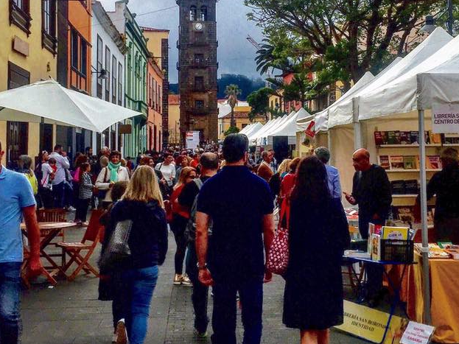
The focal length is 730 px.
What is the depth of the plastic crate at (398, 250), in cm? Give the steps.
Endpoints: (380, 251), (413, 251)
Real size ≈ 31.7 cm
Size in the image = 413 - 380 = 33 px
Distance from the camera = focal length · real size / size in the image = 730 · 31.7 / 33 = 701.2 cm
